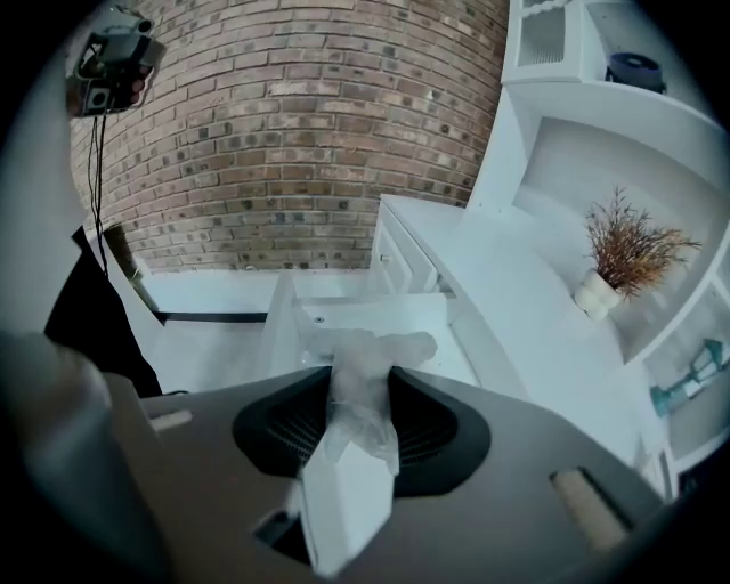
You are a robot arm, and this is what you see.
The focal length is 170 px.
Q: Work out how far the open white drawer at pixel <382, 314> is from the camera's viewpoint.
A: 26.6cm
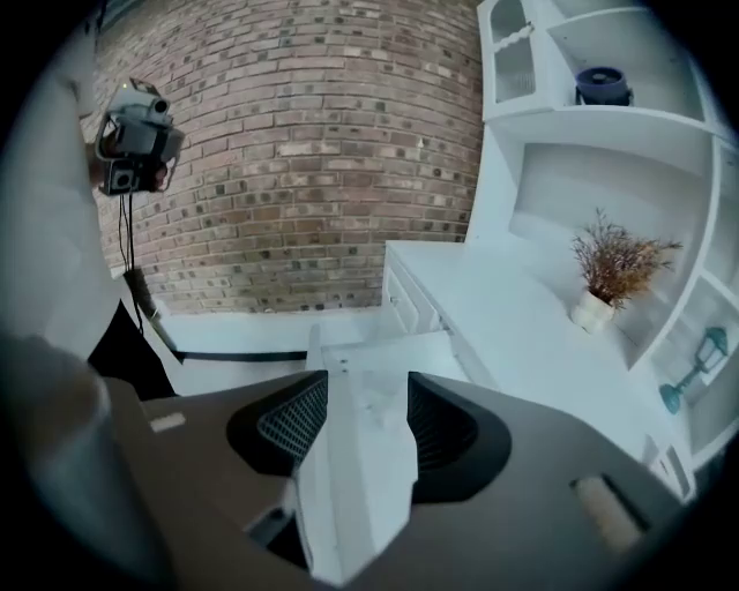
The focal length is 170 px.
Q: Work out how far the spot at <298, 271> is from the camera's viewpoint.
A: 76.8cm
